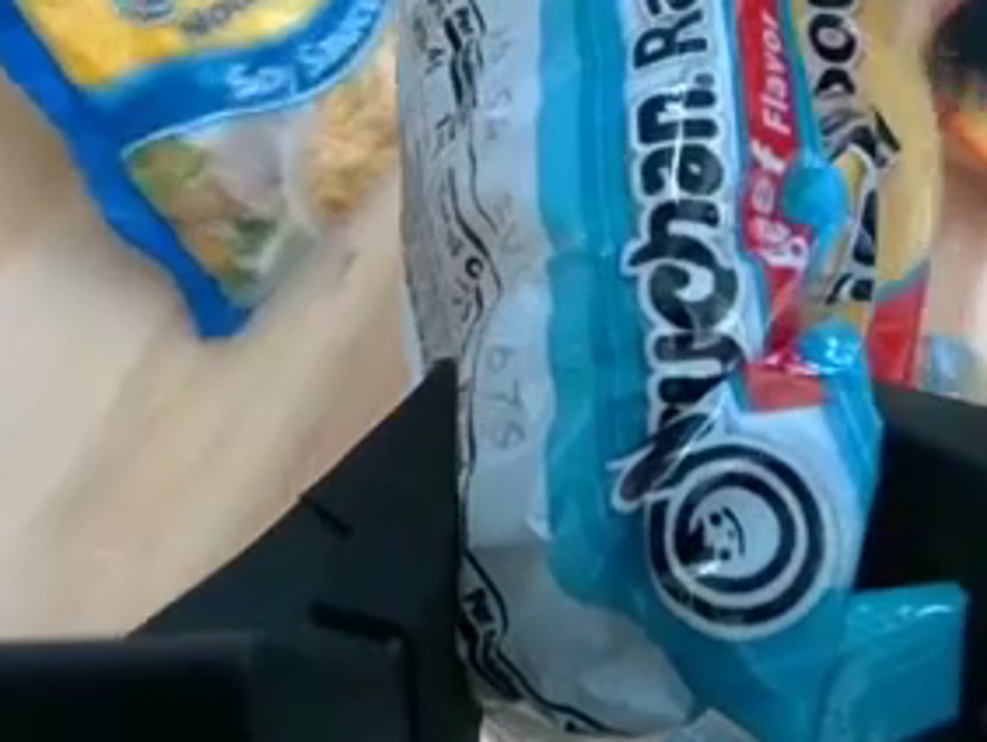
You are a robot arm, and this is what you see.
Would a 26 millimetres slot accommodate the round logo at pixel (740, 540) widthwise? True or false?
True
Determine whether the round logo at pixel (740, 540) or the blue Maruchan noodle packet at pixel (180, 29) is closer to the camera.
The round logo
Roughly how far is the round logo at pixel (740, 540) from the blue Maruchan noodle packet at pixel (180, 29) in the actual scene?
25.8 centimetres
